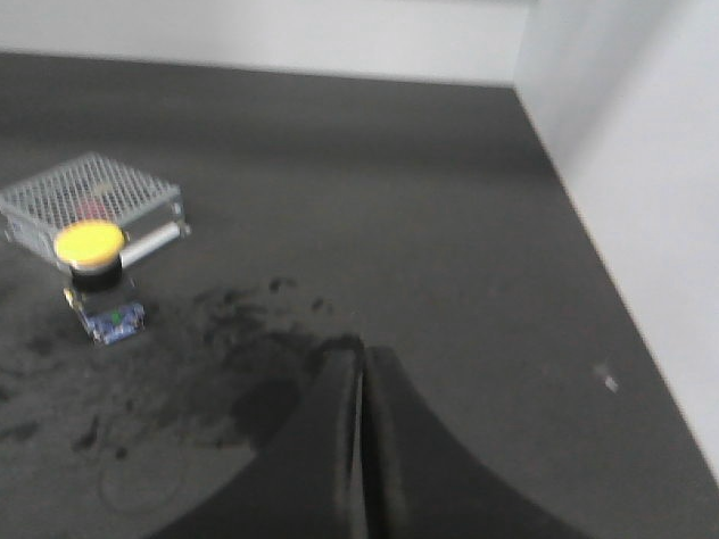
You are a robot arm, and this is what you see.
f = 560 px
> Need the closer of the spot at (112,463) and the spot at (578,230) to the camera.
Closer: the spot at (112,463)
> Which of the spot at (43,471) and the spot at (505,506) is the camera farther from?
It's the spot at (43,471).
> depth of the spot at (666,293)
That's 15.3 inches.
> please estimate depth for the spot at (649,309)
16.1 inches or so.
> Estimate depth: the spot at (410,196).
21.9 inches, roughly.
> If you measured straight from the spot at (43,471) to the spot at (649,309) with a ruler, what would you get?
About 15.7 inches.
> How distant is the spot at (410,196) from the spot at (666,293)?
Straight line: 9.8 inches.
